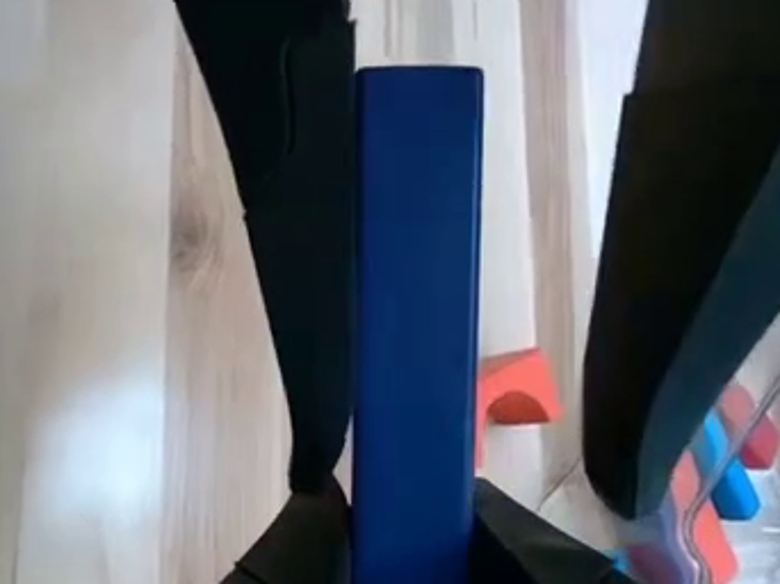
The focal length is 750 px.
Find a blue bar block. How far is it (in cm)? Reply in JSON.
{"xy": [420, 103], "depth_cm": 8.5}
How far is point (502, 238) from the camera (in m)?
0.338
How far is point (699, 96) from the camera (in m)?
0.085
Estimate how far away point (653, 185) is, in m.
0.091
